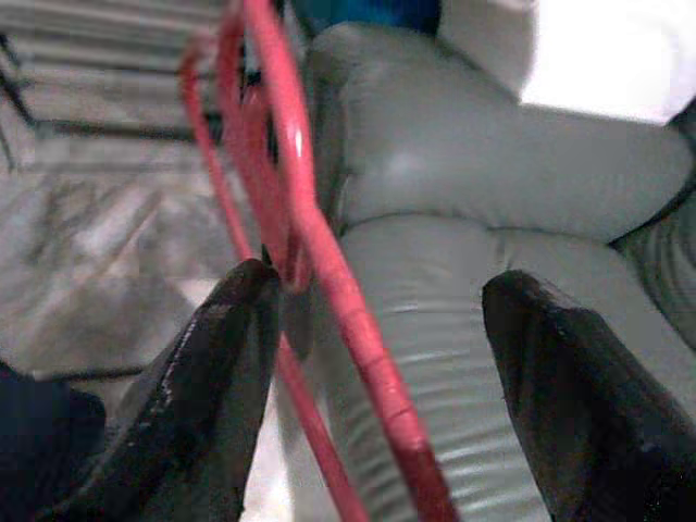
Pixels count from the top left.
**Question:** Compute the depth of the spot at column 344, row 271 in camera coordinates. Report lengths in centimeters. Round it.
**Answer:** 9

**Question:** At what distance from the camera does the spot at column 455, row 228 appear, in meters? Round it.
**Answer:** 0.62

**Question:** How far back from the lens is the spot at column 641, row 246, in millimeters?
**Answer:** 719

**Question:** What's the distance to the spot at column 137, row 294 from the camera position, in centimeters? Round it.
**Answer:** 106

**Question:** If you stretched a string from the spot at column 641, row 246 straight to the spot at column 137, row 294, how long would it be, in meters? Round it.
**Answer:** 1.05

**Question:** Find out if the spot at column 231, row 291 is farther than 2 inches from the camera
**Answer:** yes

